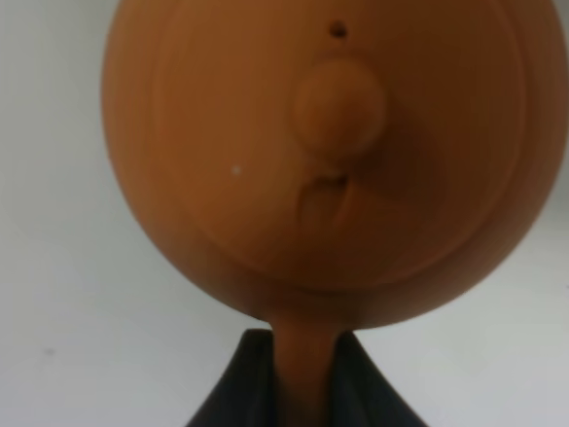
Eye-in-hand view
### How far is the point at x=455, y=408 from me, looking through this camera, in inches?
Its depth is about 9.9 inches.

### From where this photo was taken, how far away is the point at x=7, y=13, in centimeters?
Its depth is about 23.0 centimeters.

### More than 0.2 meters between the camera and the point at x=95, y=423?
yep

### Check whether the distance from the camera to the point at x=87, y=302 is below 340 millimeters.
yep

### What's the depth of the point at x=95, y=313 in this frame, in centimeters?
It's about 26.9 centimeters away.

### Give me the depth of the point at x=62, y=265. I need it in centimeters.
Estimated at 26.1 centimeters.

